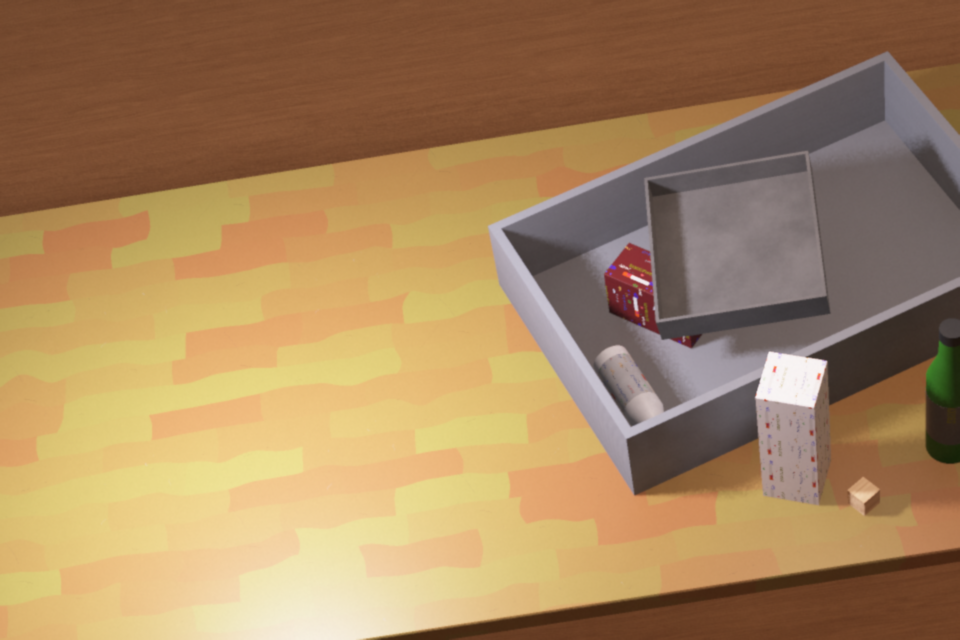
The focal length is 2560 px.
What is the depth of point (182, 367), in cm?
342.2
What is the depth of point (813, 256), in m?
3.258
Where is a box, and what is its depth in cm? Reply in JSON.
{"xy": [794, 428], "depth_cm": 304.0}
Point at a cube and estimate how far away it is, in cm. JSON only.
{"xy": [863, 496], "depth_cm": 311.6}
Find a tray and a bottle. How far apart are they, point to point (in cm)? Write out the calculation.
Tray: at (735, 246), depth ~ 329.5 cm
Bottle: at (627, 385), depth ~ 324.2 cm
Offset in the image plane ~ 22.7 cm
Depth offset = 329.5 - 324.2 = 5.3 cm
Distance = sqrt(offset in the image plane**2 + depth offset**2) = sqrt(22.7**2 + 5.3**2) = 23.3 cm
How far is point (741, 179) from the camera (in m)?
3.344
